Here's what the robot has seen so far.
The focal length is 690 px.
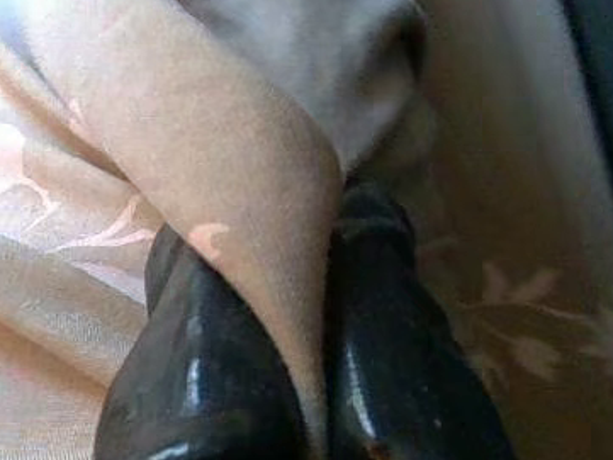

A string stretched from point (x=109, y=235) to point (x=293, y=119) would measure 0.04 meters.
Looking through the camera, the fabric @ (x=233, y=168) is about 0.07 meters away.
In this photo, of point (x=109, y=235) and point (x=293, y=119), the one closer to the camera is point (x=293, y=119).
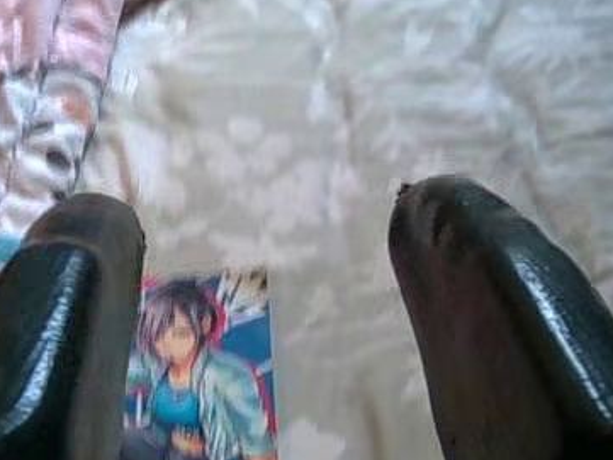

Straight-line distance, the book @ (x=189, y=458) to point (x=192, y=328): 0.08 meters.
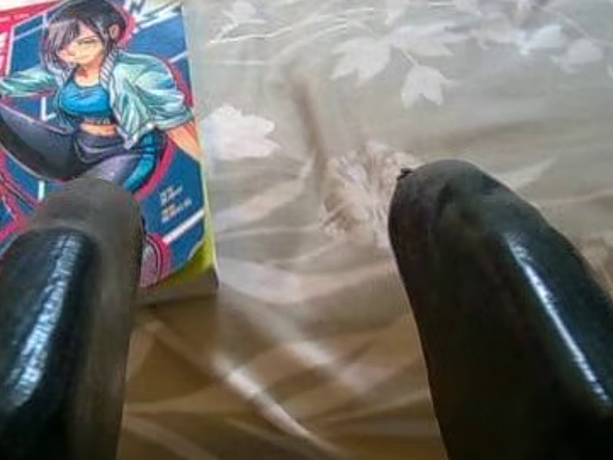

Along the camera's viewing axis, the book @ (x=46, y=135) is 0.32 meters out.
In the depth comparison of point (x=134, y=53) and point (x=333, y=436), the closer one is point (x=333, y=436).
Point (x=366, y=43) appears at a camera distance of 0.38 meters.
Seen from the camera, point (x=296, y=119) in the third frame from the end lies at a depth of 0.07 meters.
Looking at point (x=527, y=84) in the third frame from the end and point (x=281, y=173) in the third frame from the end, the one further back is point (x=527, y=84) in the third frame from the end.
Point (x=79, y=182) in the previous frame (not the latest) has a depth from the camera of 0.48 meters.
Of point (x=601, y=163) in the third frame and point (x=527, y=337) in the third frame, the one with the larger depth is point (x=601, y=163) in the third frame.
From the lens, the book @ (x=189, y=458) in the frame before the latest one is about 0.34 meters away.
